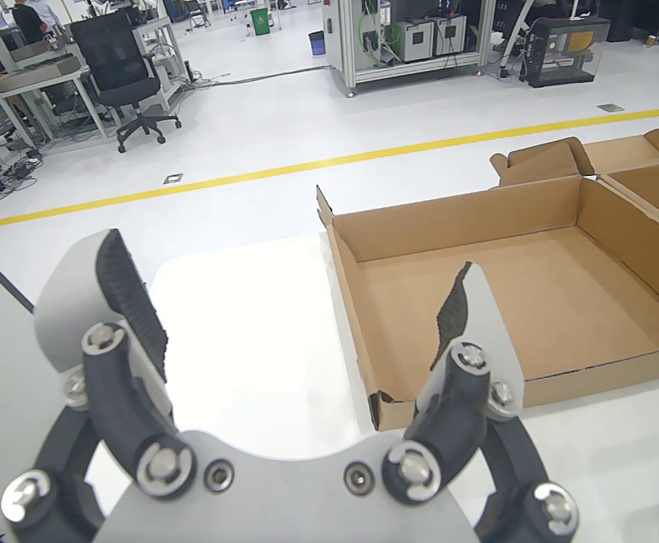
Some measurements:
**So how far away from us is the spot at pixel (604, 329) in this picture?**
Estimated at 1.1 feet.

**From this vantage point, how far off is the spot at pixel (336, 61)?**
I'd estimate 9.6 feet.

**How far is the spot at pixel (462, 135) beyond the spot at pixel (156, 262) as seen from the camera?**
It's 2.0 feet deeper.

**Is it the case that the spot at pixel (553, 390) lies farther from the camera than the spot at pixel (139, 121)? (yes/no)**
no

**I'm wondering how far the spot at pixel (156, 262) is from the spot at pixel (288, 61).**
The distance is about 11.3 feet.

